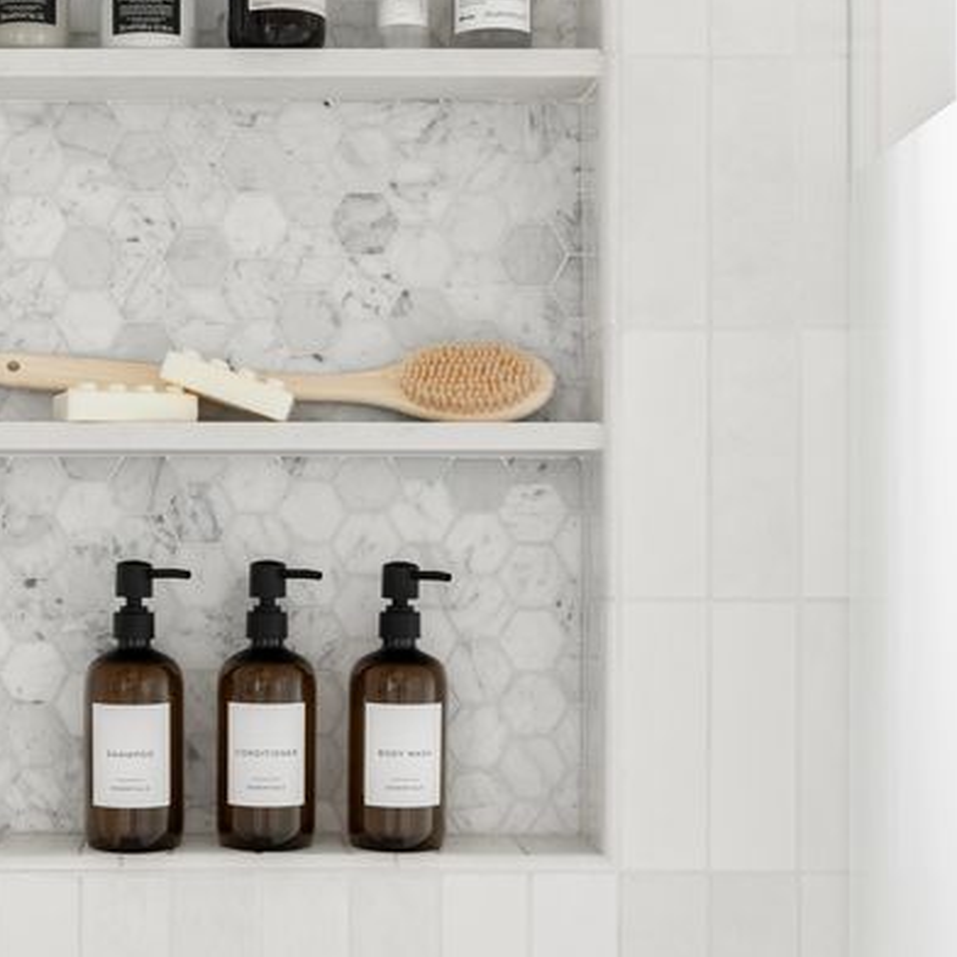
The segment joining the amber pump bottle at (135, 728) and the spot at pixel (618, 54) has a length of 0.60 m.
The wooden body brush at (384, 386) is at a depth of 2.21 m.
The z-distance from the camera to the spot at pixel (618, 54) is 2.18 m.
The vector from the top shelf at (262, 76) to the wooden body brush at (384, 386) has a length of 0.25 m.
